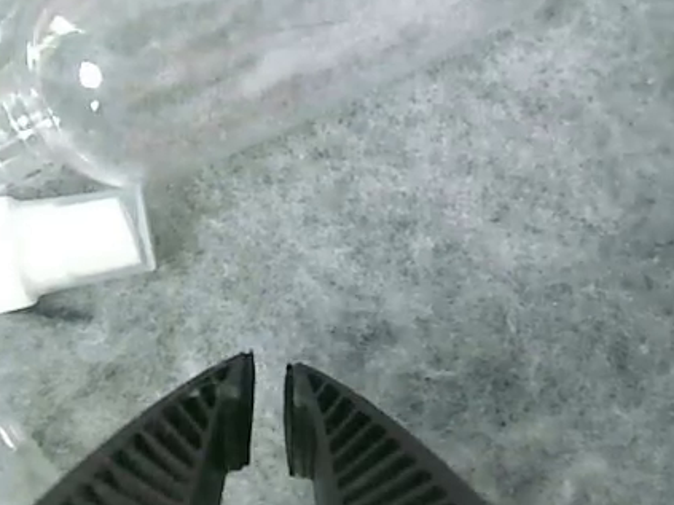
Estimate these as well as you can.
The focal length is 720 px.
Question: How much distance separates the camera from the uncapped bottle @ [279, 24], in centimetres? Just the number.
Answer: 16.5

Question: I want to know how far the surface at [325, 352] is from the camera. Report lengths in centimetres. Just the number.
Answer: 14.7

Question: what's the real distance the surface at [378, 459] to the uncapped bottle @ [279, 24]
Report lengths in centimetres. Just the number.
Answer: 10.3

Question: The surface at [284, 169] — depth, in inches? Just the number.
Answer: 6.2

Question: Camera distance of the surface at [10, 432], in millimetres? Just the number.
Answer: 145

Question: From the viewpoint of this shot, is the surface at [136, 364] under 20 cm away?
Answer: Yep.

